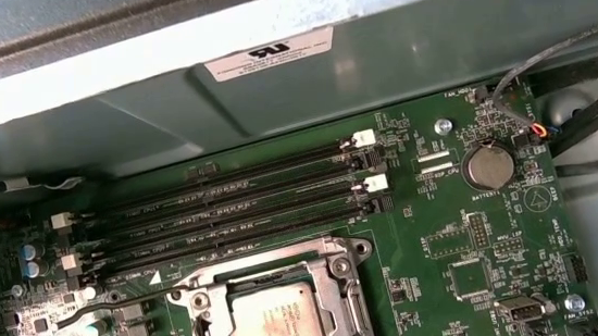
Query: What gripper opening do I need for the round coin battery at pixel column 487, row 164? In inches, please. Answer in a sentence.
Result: The width of the round coin battery at pixel column 487, row 164 is 0.9 in.
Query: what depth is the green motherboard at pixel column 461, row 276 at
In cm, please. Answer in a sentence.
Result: The depth of the green motherboard at pixel column 461, row 276 is 20.2 cm.
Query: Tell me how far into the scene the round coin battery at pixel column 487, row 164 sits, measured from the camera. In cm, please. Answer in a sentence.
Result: In camera coordinates, the round coin battery at pixel column 487, row 164 has a depth of 19.6 cm.
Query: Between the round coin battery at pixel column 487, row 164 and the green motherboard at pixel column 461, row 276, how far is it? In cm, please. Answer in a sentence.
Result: Taking depth into account, the green motherboard at pixel column 461, row 276 and the round coin battery at pixel column 487, row 164 are 5.4 cm apart.
